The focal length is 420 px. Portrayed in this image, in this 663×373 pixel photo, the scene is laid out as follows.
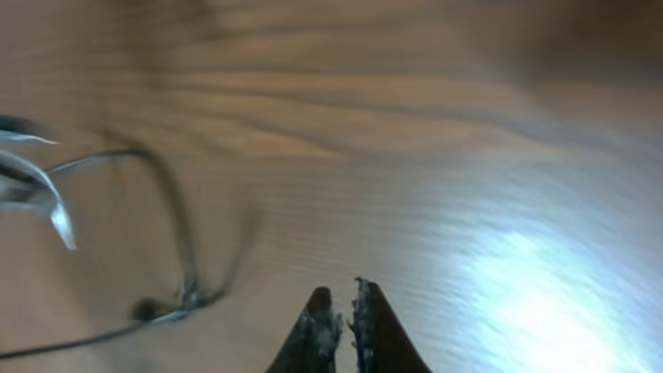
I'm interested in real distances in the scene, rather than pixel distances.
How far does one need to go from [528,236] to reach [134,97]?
24.1 cm

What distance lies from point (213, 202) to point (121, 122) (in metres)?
0.098

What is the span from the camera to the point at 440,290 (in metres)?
0.172

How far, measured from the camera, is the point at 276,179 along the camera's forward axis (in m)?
0.212

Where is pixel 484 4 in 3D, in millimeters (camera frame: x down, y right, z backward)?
(-58, 49, -132)

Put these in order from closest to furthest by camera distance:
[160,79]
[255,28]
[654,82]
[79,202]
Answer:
[654,82] < [255,28] < [160,79] < [79,202]

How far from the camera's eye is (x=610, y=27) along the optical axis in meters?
0.115

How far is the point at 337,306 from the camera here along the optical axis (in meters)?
0.211

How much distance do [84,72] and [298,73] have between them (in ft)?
0.652

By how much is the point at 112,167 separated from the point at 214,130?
5.10 inches

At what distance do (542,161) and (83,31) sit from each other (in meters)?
0.295

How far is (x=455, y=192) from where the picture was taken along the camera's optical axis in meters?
0.156

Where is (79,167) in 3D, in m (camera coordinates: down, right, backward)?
(-0.016, -0.209, -0.346)

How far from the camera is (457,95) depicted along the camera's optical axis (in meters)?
0.145

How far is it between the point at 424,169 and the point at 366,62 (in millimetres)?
47

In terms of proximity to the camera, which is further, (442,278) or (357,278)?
(357,278)

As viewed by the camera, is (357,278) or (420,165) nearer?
(420,165)

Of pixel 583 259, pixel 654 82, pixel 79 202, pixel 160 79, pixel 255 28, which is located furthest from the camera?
pixel 79 202

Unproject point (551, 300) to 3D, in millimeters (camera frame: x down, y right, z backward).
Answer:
(40, 78, -147)

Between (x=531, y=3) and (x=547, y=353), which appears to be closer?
(x=531, y=3)

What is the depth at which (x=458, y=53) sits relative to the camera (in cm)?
14.1

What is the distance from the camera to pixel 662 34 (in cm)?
10.9

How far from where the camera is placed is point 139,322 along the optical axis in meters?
0.361
